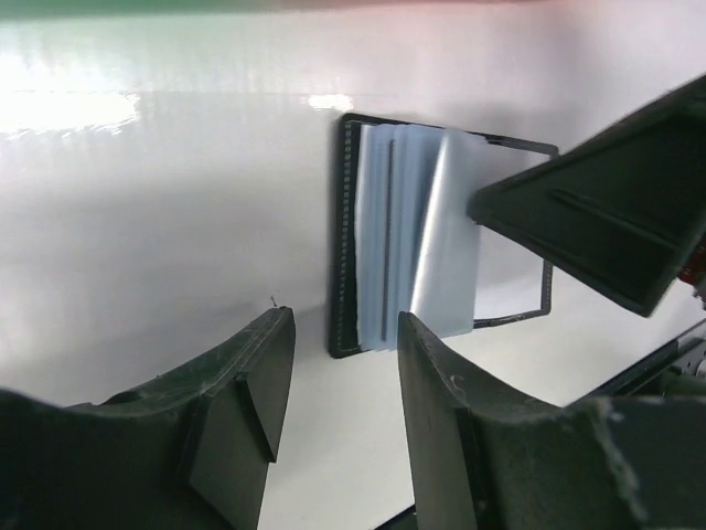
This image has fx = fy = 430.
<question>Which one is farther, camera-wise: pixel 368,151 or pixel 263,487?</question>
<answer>Pixel 368,151 is further.</answer>
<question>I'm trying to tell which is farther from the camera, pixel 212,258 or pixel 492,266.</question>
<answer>Pixel 492,266 is further away.</answer>
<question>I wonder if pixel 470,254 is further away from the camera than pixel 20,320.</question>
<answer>Yes</answer>
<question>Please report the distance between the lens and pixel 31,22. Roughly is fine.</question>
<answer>Roughly 5 inches.</answer>
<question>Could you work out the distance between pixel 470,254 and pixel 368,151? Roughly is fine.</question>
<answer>approx 3 inches</answer>
